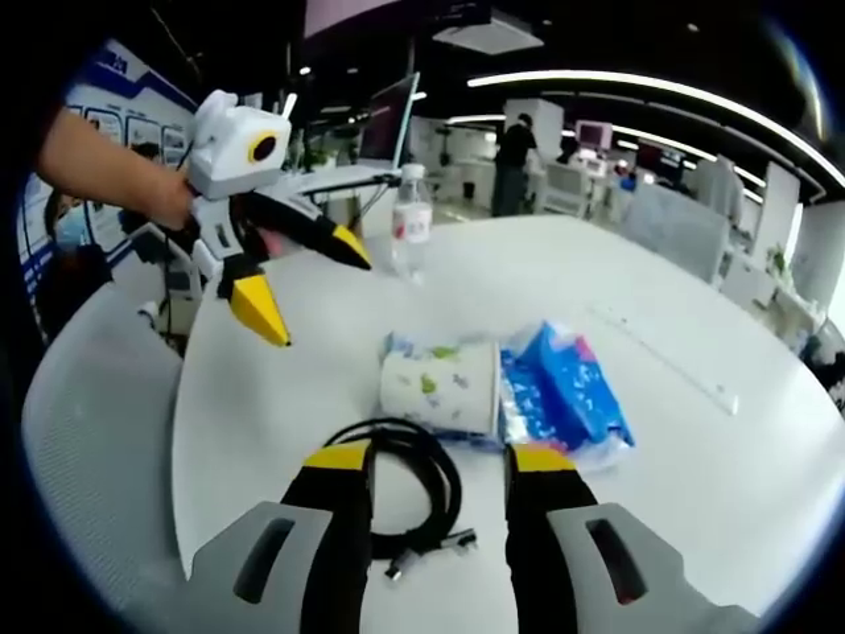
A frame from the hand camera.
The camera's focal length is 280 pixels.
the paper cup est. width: 57 mm
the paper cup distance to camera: 180 mm
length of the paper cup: 81 mm
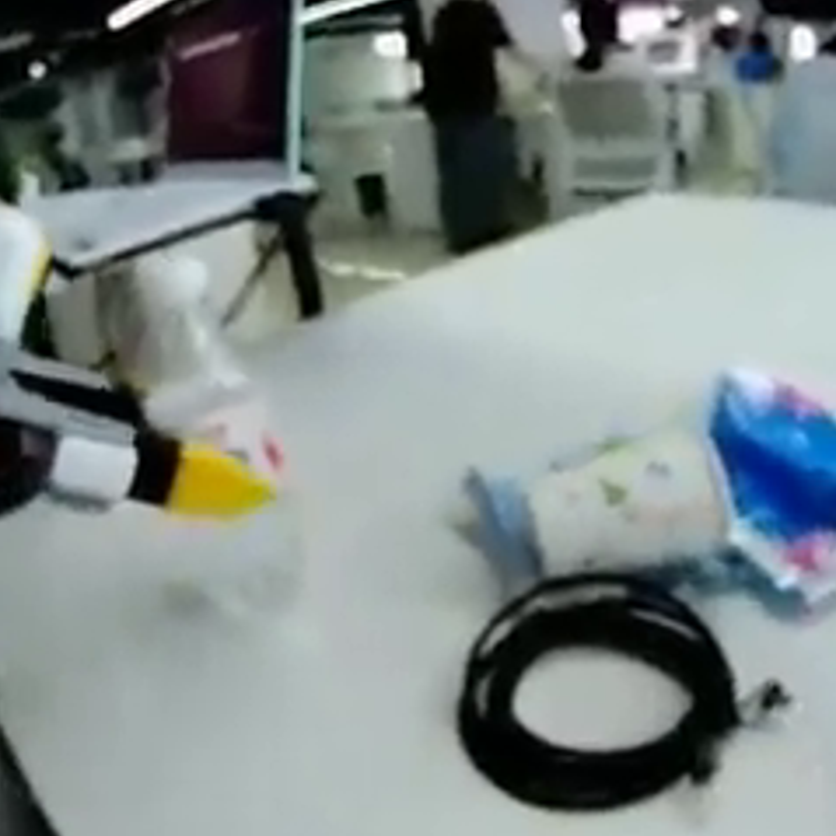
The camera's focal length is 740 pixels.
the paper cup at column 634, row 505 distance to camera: 295 mm
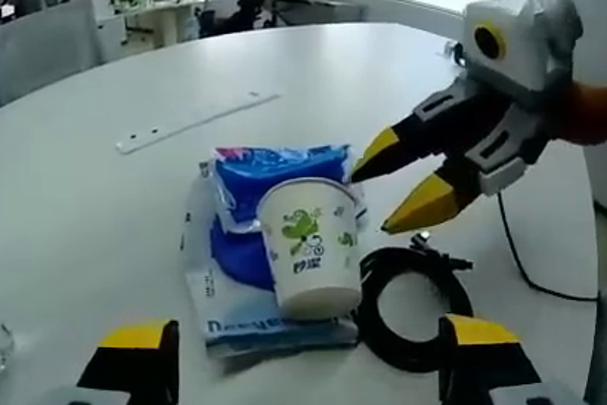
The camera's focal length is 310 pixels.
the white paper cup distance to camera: 199 mm
